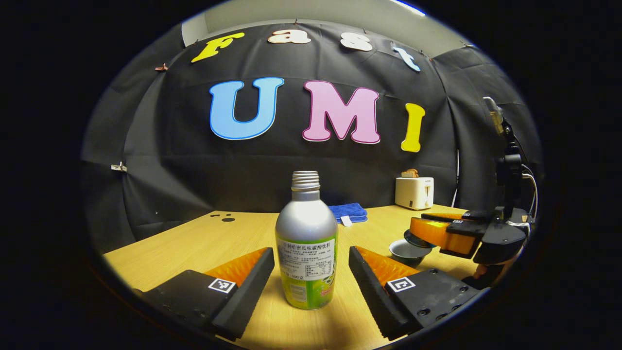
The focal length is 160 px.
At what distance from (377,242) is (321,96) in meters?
0.602

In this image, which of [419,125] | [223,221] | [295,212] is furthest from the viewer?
[419,125]

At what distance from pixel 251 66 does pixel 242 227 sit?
0.740 m

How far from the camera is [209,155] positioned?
1.675 ft

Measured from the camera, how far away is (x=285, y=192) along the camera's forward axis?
58.2 cm

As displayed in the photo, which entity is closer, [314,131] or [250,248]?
[250,248]

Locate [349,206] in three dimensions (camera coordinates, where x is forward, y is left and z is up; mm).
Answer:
(603, -154, -137)

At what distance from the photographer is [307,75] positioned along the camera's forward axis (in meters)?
0.527

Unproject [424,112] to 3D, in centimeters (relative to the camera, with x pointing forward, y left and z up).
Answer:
(61.1, -62.6, 40.5)

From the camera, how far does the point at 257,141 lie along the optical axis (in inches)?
21.00

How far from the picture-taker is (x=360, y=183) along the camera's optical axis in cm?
63.4

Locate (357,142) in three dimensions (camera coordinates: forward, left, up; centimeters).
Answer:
(59.2, -18.7, 15.9)

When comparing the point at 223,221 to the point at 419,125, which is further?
the point at 419,125

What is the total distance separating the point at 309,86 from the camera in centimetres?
53.3

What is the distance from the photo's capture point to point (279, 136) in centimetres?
54.3

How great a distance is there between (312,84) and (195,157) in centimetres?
58.5

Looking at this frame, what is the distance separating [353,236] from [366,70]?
81.7 cm

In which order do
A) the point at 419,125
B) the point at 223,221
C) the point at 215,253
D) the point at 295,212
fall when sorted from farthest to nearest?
the point at 419,125, the point at 223,221, the point at 215,253, the point at 295,212

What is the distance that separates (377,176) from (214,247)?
66.2 cm

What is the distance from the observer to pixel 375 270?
94 millimetres

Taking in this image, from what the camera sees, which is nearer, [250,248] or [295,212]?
[295,212]

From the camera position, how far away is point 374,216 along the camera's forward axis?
21.12 inches

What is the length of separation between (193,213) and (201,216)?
0.042 meters
